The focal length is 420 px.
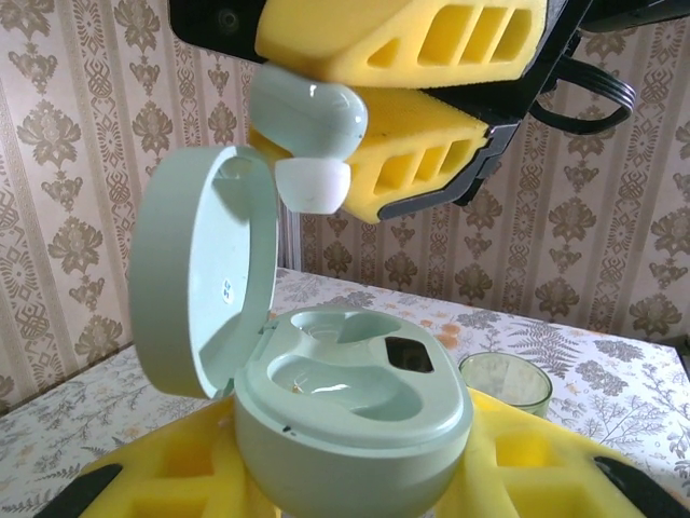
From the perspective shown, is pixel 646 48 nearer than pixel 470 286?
Yes

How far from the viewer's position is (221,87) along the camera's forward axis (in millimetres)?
700

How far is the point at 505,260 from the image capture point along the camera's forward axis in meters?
0.728

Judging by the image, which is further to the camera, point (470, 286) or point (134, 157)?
point (470, 286)

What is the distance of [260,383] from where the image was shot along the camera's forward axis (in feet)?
0.208

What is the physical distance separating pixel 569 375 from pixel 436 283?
30.7 centimetres

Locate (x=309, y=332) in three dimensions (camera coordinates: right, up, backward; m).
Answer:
(-0.009, -0.016, -0.093)

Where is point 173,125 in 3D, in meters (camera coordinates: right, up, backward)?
(-0.264, 0.201, -0.626)

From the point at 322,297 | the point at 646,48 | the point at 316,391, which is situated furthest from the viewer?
the point at 322,297

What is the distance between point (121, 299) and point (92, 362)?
0.299 ft

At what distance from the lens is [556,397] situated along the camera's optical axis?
49.8cm

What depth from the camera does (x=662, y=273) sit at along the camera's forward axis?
62.6 centimetres

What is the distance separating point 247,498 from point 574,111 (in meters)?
0.708

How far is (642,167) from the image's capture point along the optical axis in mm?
600

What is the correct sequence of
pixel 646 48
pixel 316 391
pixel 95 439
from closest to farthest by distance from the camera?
pixel 316 391 < pixel 95 439 < pixel 646 48

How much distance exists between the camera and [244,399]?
6.2cm

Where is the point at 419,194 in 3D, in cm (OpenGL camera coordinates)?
(1.9, 1.7, -11.0)

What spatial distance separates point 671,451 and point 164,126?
2.424 feet

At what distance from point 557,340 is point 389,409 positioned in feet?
2.094

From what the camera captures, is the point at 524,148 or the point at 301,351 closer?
the point at 301,351

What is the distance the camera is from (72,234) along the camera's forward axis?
0.520m

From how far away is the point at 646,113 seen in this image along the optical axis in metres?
0.580

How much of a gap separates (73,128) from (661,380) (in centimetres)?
79.5
